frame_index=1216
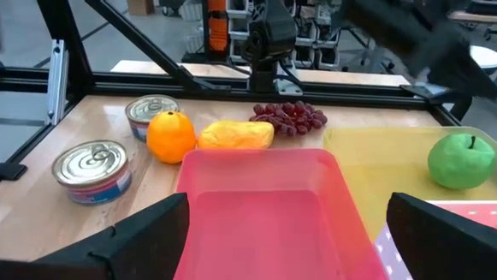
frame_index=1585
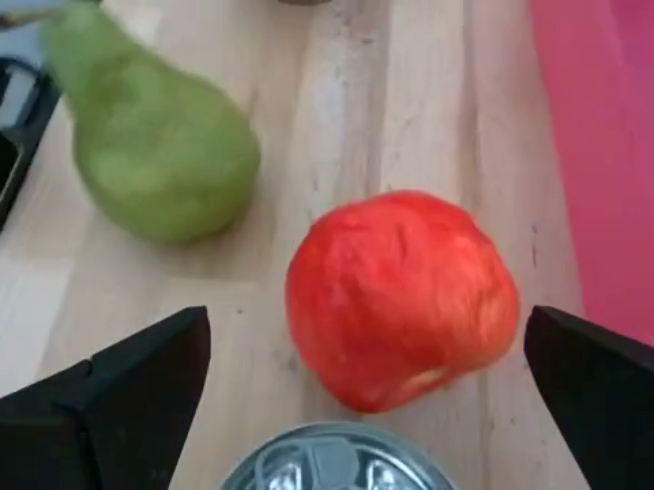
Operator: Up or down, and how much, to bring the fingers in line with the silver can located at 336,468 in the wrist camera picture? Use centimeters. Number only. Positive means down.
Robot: 6.0
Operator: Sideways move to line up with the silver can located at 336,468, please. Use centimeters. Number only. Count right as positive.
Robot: -0.7
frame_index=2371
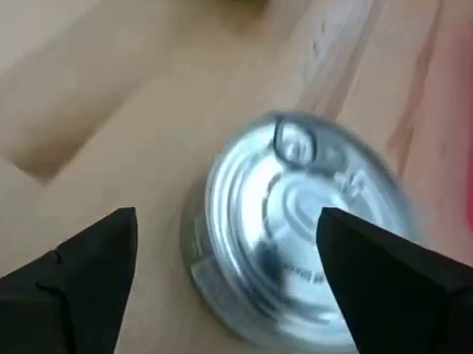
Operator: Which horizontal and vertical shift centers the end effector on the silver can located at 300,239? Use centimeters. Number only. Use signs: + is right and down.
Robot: 2.6, 1.2
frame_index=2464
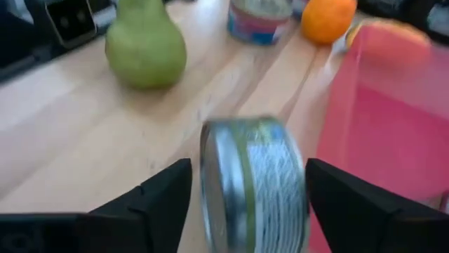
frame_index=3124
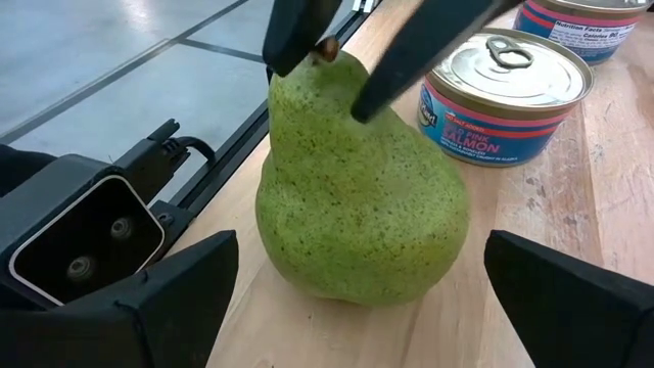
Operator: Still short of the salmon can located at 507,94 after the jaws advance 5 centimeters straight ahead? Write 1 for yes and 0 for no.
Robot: 1
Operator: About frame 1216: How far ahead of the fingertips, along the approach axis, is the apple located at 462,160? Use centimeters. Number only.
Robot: 25.4
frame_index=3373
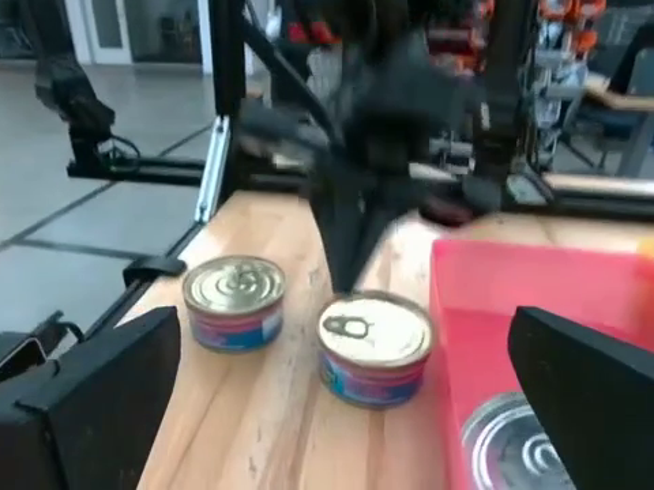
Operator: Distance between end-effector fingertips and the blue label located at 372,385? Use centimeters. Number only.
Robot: 20.4
